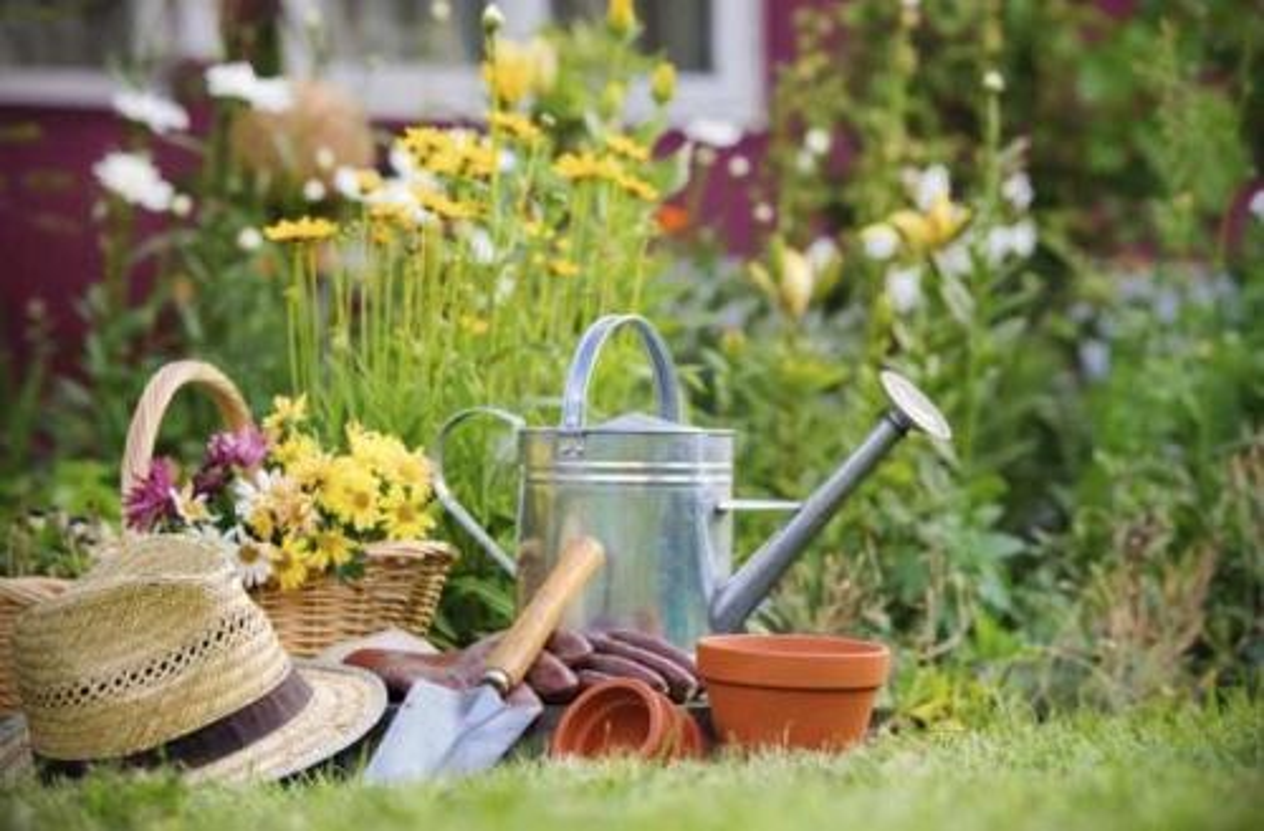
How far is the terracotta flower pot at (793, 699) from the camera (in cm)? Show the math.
Opposite edges: (697, 667), (889, 667)
Real span: about 27.8 cm
Span in pixels = 889 - 697 = 192 px
Focal length: about 2070 px
Distance from the camera = focal length * real span / span in pixels = 2070 * 27.8 / 192 = 299.7 cm
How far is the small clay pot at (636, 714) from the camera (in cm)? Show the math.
Opposite edges: (550, 739), (704, 739)
Real span: about 22.8 cm
Span in pixels = 704 - 550 = 154 px
Distance from the camera = focal length * real span / span in pixels = 2070 * 22.8 / 154 = 306.5 cm
